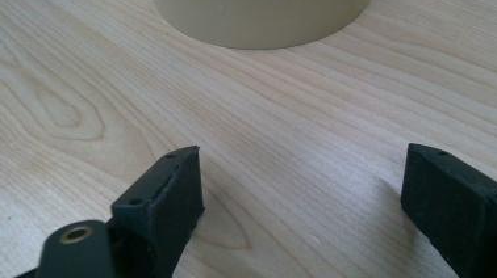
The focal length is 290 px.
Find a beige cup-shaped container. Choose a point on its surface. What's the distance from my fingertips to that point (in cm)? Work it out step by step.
Where the fingertips would meet: pixel (300, 163), depth ~ 11.2 cm
Beige cup-shaped container: pixel (242, 16), depth ~ 12.4 cm
Forward = object depth - fingertip depth = 12.4 - 11.2 = 1.2 cm
Right of the fingertips ~ -2.4 cm
Down from the fingertips ~ -6.3 cm
Total distance = sqrt(forward**2 + right**2 + down**2) = sqrt(1.2**2 + (-2.4)**2 + (-6.3)**2) = 6.8 cm
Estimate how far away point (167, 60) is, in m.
0.14
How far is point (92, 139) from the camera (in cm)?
11.6
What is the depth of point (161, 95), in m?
0.13
